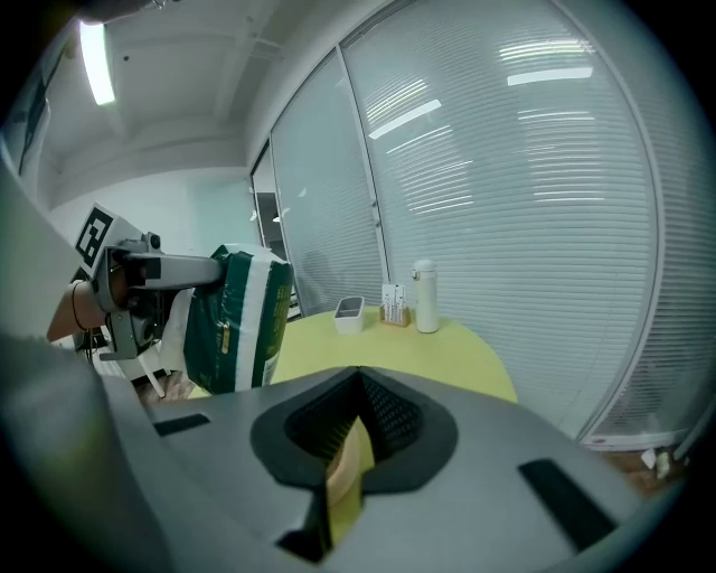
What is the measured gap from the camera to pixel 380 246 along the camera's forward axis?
75.0 cm

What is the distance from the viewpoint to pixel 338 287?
100.9cm

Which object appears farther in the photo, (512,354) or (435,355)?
(512,354)

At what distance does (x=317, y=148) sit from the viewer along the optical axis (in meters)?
0.814

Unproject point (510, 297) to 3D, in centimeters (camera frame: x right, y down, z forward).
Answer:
(49.3, 4.3, 45.9)

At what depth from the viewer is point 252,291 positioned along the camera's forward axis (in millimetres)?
125

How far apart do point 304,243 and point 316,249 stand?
123mm

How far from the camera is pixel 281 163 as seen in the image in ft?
3.470

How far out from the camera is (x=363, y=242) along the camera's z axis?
0.812m

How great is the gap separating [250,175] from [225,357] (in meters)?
2.272

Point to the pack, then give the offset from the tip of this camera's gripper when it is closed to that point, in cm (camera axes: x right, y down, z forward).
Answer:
[232,319], offset (-10.4, -2.3, 1.5)

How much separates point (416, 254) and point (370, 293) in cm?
32.1

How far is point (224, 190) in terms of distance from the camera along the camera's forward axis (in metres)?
1.379

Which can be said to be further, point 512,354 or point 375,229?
point 375,229

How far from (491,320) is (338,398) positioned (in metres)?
0.654

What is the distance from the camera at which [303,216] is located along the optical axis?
103.6 centimetres

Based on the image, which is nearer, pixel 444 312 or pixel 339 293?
pixel 444 312

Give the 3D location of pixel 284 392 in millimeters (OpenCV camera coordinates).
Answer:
(-36, 49, 66)
